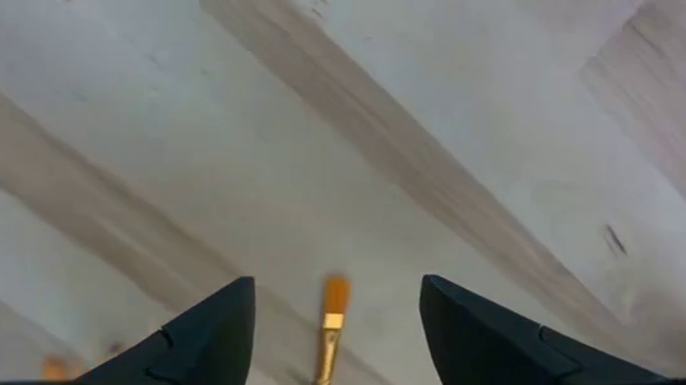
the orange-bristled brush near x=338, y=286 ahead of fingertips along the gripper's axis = 3 centimetres
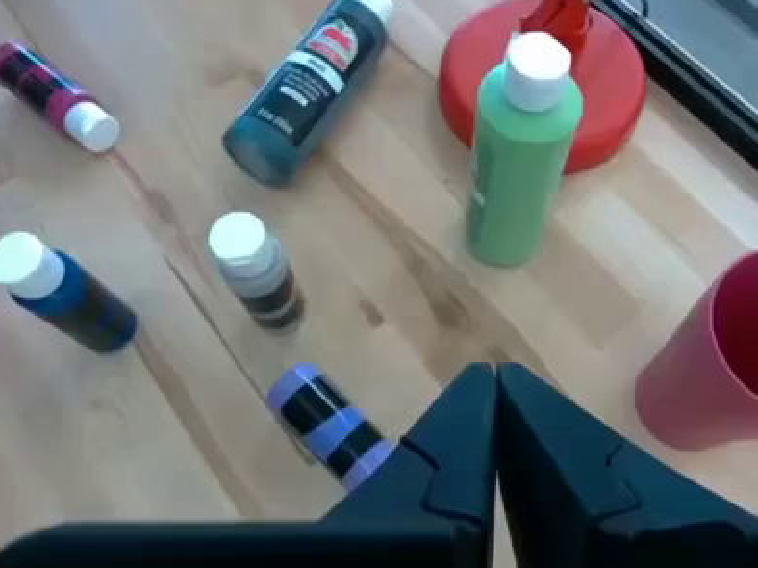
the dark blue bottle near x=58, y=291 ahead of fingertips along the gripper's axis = 19 centimetres
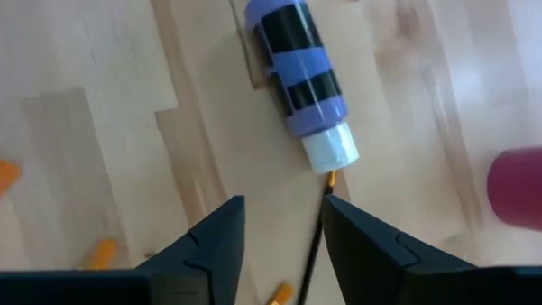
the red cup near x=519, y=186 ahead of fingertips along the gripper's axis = 8 centimetres
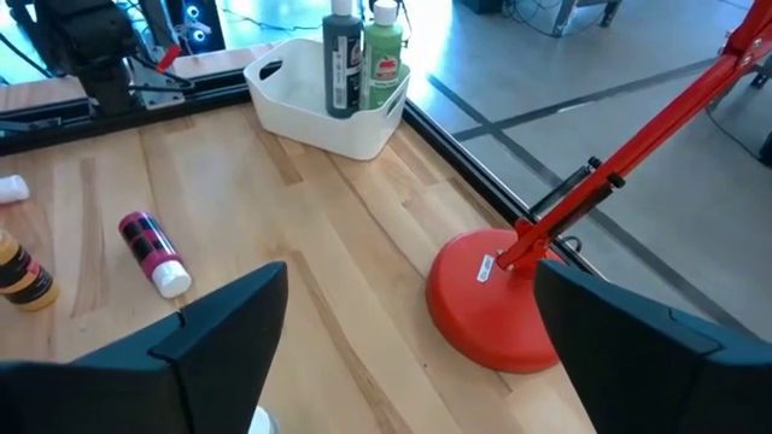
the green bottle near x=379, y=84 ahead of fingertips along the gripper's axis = 44 centimetres
